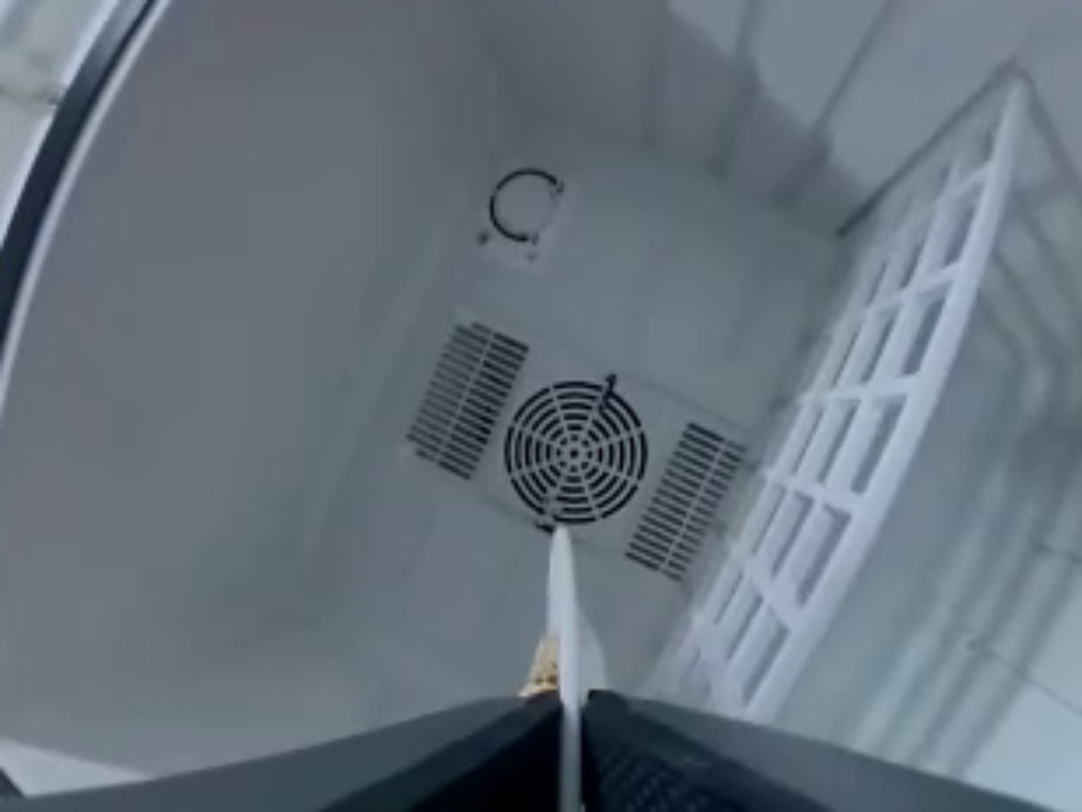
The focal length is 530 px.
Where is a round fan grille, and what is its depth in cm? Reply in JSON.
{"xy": [572, 449], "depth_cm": 30.3}
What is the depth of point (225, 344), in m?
0.187
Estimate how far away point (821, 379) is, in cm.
21.6
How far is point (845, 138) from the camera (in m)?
0.191
